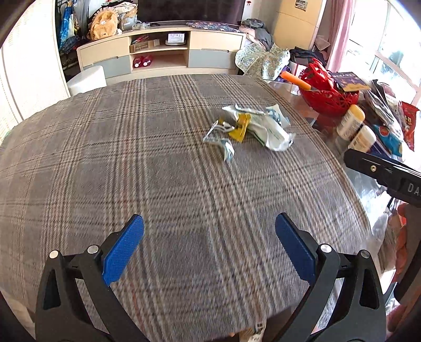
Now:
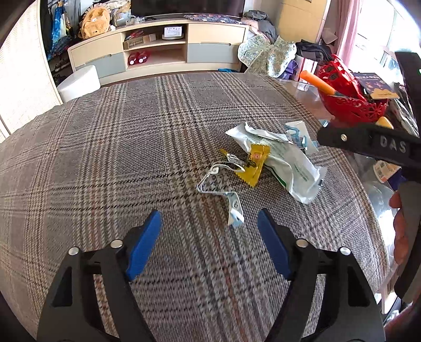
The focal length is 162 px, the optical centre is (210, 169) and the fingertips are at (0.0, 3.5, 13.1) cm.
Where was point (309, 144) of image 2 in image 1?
[282, 119]
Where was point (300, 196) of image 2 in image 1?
[274, 148]
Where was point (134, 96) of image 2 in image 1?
[153, 88]
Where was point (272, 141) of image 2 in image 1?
[253, 114]
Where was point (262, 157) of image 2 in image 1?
[246, 122]
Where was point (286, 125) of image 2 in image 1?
[266, 108]
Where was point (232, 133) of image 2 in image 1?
[226, 109]
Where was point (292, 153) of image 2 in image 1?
[267, 121]
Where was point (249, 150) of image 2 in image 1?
[237, 118]
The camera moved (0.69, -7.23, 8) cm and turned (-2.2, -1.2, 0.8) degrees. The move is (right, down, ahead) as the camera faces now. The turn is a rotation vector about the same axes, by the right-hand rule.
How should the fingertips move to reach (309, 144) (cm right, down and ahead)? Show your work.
Same point in image 1: (282, 119)
Lens distortion: too large to triangulate
Depth by eye ≈ 18.9 cm
Right of the camera ≈ 13.3 cm
Down from the camera ≈ -3.3 cm
From the fingertips = (right, down, depth) - fingertips = (13.3, -3.3, 18.9) - (0.0, 3.5, 13.1) = (13.3, -6.8, 5.8) cm
Is that point where the fingertips would close? no
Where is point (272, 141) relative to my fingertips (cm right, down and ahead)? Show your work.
Same point in image 1: (253, 114)
Lens distortion: too large to triangulate
Depth by eye ≈ 16.9 cm
Right of the camera ≈ 6.9 cm
Down from the camera ≈ -3.2 cm
From the fingertips = (right, down, depth) - fingertips = (6.9, -3.2, 16.9) - (0.0, 3.5, 13.1) = (6.9, -6.7, 3.8) cm
Is that point where the fingertips would close? no
